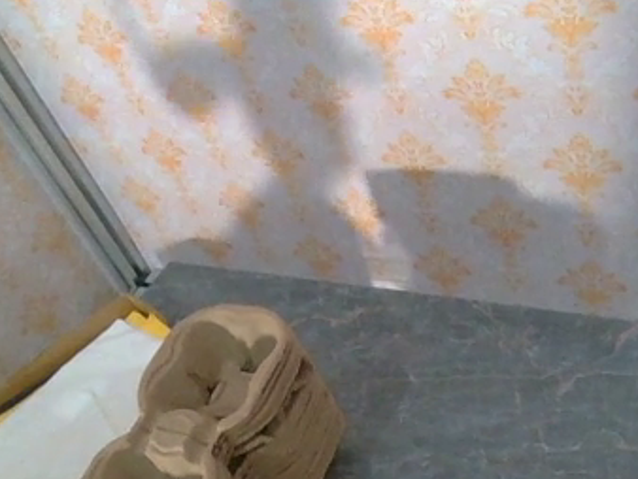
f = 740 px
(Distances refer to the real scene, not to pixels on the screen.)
* **est. distance pixel (348, 415) to pixel (301, 263):** 21 cm
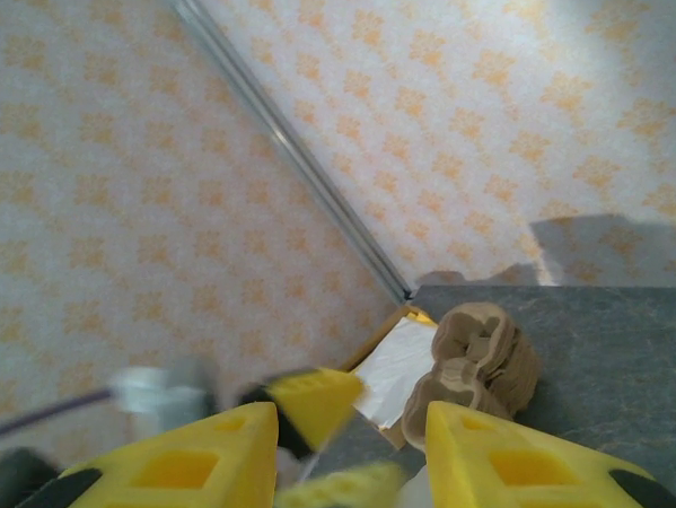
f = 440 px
* **est. distance pixel (183, 149) to pixel (70, 270):** 26 cm
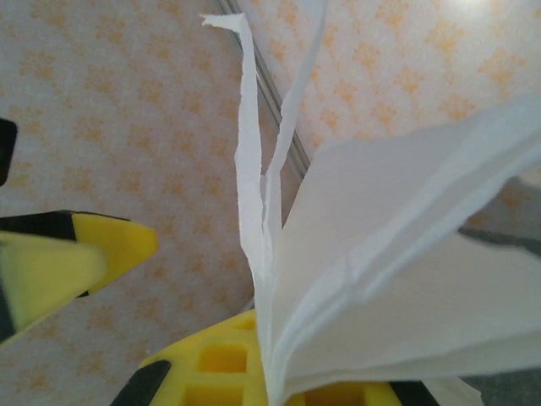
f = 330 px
* **est. distance pixel (149, 30) to pixel (237, 222):** 47 cm
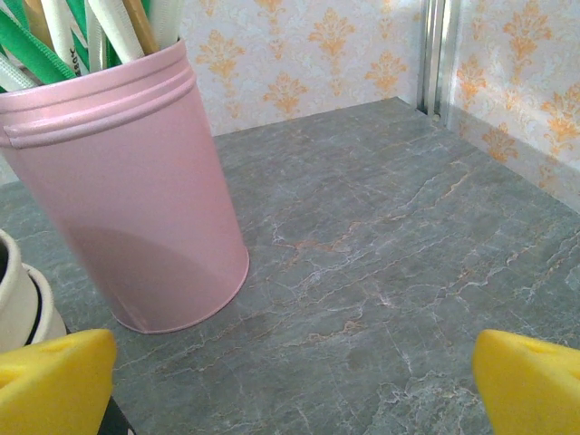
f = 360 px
* **est. distance pixel (566, 359) to pixel (140, 256):** 18 cm
